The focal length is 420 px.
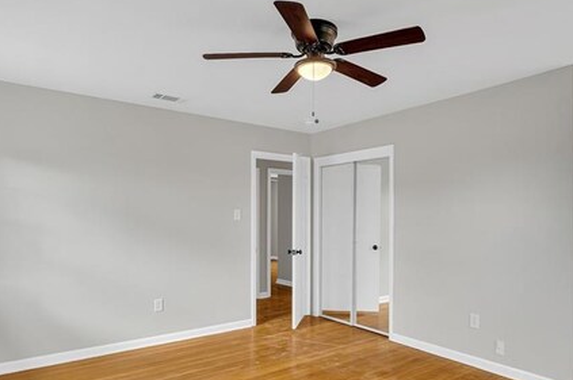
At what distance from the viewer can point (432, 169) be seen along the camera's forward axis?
4028 millimetres

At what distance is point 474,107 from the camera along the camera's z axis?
3.70 meters

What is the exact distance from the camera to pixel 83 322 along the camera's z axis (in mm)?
3963

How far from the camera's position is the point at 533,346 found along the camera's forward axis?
3.10 meters

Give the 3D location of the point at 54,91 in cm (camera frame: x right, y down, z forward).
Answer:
(-206, -87, 402)

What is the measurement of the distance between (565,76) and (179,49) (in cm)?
279

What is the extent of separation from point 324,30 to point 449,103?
1971 millimetres

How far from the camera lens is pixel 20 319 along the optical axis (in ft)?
12.1

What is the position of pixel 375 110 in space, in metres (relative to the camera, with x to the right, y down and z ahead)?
(0.95, -0.83, 4.44)

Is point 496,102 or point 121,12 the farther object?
point 496,102

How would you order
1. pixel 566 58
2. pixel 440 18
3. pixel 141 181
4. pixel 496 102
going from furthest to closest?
1. pixel 141 181
2. pixel 496 102
3. pixel 566 58
4. pixel 440 18

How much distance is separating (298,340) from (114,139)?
2773 millimetres

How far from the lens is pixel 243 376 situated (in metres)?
3.40

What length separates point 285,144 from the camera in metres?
5.45

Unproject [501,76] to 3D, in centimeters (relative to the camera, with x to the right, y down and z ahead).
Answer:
(172, -90, 329)

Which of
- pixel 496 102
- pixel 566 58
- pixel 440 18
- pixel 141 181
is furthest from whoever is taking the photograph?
pixel 141 181

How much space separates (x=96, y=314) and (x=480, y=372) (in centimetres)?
354

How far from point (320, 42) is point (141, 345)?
3460mm

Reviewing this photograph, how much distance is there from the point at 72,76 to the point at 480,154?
349 cm

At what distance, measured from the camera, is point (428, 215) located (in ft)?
13.2

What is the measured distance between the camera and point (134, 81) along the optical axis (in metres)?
3.72

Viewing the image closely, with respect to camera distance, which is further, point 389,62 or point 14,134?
point 14,134

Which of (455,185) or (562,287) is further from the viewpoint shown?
(455,185)
